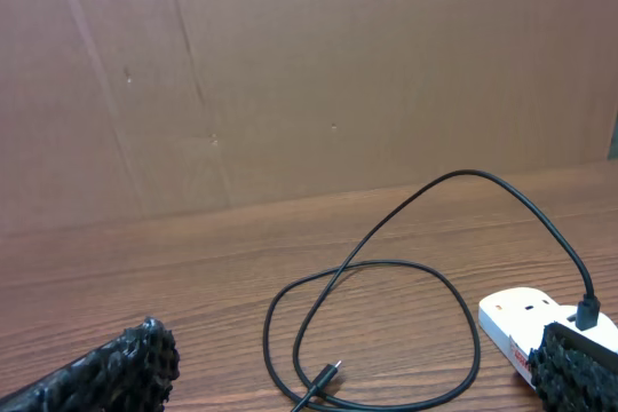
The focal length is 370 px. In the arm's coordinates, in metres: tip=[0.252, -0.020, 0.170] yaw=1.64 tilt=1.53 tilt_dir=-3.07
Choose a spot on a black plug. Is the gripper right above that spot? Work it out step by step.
Black plug: at (587, 309)
Where the gripper would land: below the picture
Error right in the picture ≈ 0.135 m
Error up in the picture ≈ 0.112 m
Picture right, in the arm's axes = (cos(yaw), sin(yaw)) = (cos(1.64), sin(1.64)) = (-0.069, 0.998)
Picture up, in the arm's axes = (-sin(yaw), cos(yaw)) = (-0.998, -0.069)
Move = error right · picture right + error up · picture up = 0.135 · (-0.069, 0.998) + 0.112 · (-0.998, -0.069) = (-0.121, 0.127) m
New position = tip + move = (0.252, -0.020) + (-0.121, 0.127) = (0.131, 0.107) m
Length of the move = √((-0.121)² + 0.127²) = 0.175 m
Lined up (within 0.02 m)? 0.175 ≥ 0.02, so no
